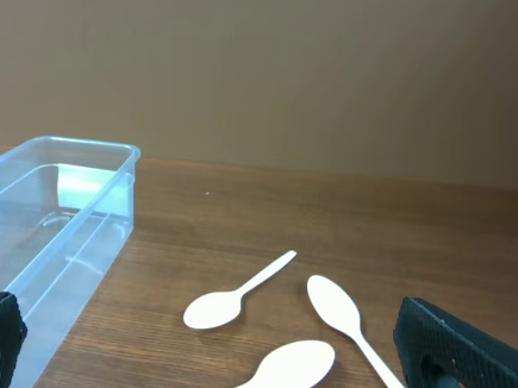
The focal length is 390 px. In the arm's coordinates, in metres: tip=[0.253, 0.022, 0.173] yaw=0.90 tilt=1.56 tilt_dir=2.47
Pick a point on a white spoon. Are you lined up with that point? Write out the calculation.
White spoon: at (213, 310)
Going straight down, the gripper lands: below the image
Offset right in the image ≈ 0.013 m
Offset up in the image ≈ 0.184 m
Image right, in the arm's axes = (cos(yaw), sin(yaw)) = (cos(0.90), sin(0.90)) = (0.622, 0.783)
Image up, in the arm's axes = (-sin(yaw), cos(yaw)) = (-0.783, 0.622)
Move = offset right * image right + offset up * image up = 0.013 * (0.622, 0.783) + 0.184 * (-0.783, 0.622) = (-0.136, 0.125) m
New position = tip + move = (0.253, 0.022) + (-0.136, 0.125) = (0.117, 0.147) m
Length of the move = sqrt((-0.136)^2 + 0.125^2) = 0.185 m
Lined up (within 0.02 m)? 0.185 >= 0.02, so no
